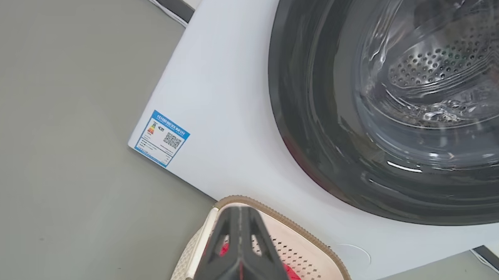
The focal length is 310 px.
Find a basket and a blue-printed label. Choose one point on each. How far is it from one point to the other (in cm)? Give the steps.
Basket: at (305, 253), depth ≈ 52.8 cm
Blue-printed label: at (163, 137), depth ≈ 53.0 cm
Offset in the image plane ≈ 31.8 cm
Depth offset = 53.0 - 52.8 = 0.2 cm
Straight-line distance = √(offset in the image plane² + depth offset²) = √(31.8² + 0.2²) = 31.8 cm
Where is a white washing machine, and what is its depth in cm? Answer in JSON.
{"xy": [400, 92], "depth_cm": 41.4}
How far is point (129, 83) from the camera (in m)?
0.669
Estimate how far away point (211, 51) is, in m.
0.400
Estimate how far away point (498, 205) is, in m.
0.424
